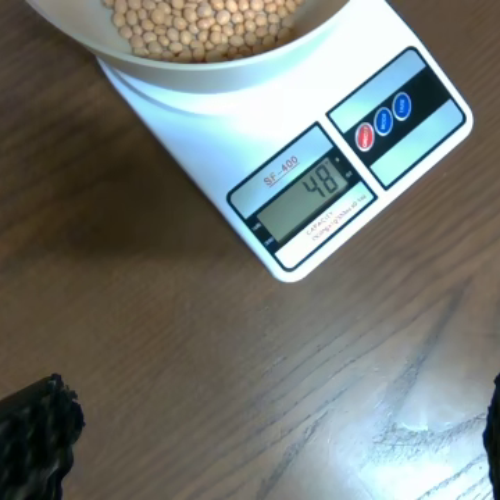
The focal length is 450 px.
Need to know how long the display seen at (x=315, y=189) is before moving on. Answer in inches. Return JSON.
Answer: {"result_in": 2.0}
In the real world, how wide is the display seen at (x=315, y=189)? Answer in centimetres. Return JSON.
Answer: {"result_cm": 2.0}
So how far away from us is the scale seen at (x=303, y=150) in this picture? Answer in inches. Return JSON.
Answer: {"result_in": 9.9}
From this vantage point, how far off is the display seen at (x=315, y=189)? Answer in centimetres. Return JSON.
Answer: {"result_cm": 25.3}
